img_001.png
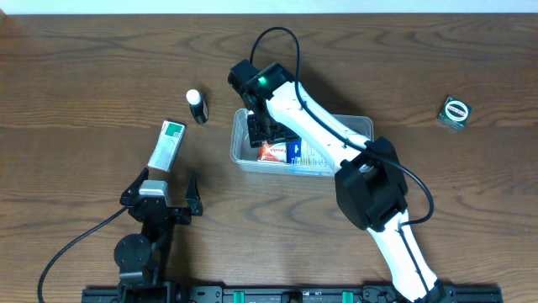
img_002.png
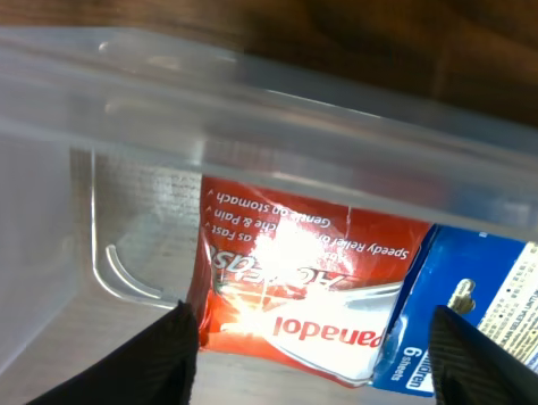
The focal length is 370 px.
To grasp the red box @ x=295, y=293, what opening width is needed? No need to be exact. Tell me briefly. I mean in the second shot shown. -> Just about 6 centimeters.
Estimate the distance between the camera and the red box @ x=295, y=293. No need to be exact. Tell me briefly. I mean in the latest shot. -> 11 centimeters or so.
